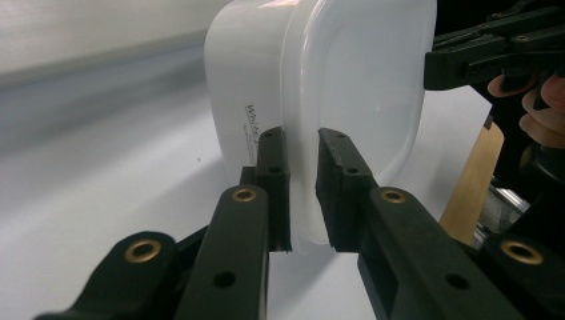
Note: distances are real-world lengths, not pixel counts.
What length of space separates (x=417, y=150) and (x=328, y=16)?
0.226 m

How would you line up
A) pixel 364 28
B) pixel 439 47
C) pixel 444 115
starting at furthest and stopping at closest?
pixel 444 115, pixel 439 47, pixel 364 28

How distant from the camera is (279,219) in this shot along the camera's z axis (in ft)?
0.266

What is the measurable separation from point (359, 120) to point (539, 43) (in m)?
0.109

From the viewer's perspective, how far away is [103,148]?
0.169 meters

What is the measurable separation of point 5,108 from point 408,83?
0.237 m

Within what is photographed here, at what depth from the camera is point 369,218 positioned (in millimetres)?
72

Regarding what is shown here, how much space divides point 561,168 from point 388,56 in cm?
27.3

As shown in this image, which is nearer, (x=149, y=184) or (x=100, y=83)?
(x=149, y=184)

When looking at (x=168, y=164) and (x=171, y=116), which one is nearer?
(x=168, y=164)

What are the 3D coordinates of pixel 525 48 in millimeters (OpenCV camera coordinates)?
(139, -64, 164)

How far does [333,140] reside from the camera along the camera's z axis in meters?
0.100

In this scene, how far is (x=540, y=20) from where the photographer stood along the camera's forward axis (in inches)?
6.73

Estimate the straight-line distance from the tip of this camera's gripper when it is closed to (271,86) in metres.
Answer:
0.036

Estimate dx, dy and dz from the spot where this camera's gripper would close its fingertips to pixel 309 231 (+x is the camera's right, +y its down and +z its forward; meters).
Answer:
(0.002, 0.029, 0.013)

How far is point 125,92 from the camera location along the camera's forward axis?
19.6 centimetres

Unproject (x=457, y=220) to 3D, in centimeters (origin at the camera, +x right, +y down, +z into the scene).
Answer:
(15.6, 5.4, 25.6)

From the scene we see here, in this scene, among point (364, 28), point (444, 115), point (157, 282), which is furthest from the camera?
point (444, 115)

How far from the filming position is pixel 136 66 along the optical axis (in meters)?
0.212

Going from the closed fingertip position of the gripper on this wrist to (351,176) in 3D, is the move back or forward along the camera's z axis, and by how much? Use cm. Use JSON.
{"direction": "back", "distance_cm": 3.3}

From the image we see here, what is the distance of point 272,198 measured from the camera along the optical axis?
0.080m

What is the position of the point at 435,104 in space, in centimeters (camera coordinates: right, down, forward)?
(19.1, -7.0, 36.2)

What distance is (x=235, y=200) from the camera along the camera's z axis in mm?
72

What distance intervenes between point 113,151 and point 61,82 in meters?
0.061

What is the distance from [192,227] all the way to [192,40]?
6.16 inches

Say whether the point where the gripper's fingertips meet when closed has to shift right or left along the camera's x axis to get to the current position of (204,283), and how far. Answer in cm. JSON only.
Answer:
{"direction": "left", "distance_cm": 2.3}
